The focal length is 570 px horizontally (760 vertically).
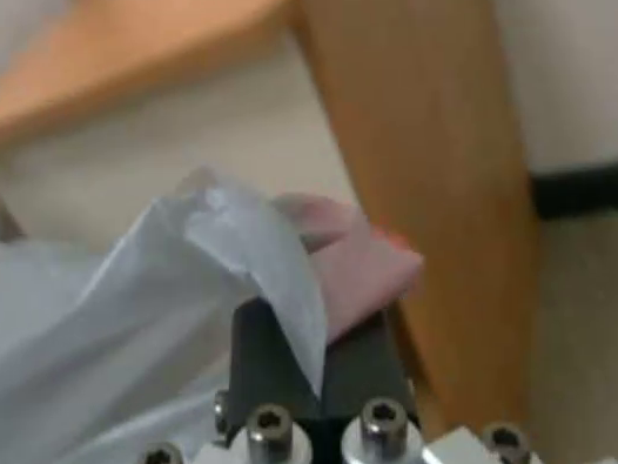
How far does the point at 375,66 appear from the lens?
1.192 feet

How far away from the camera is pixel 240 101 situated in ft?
1.128

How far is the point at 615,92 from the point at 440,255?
31.8 centimetres

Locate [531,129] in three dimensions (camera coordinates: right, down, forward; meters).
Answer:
(0.256, -0.089, 0.687)

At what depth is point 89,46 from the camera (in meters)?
0.442

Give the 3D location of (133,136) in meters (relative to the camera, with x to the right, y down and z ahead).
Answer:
(-0.124, -0.050, 0.396)

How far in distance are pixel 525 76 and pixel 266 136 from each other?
410mm

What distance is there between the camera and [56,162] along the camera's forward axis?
44.6cm

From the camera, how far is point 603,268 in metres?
0.664

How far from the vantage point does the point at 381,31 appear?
37.4 centimetres

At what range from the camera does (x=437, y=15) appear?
470mm

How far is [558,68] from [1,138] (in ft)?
1.821

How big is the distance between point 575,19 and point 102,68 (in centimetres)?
47.2

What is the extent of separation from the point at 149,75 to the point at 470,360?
0.310 m

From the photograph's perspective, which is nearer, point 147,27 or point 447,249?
point 147,27

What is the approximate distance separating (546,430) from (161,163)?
425mm

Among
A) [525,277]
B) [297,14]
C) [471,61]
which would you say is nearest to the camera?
[297,14]

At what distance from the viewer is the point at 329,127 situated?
33.4 cm

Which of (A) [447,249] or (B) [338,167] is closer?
(B) [338,167]

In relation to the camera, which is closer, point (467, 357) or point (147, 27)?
point (147, 27)

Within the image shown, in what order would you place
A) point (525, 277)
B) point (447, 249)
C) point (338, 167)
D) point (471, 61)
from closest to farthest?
point (338, 167) < point (447, 249) < point (471, 61) < point (525, 277)

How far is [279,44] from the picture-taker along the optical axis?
12.16 inches

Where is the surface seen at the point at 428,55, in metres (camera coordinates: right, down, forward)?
(0.090, -0.101, 0.445)
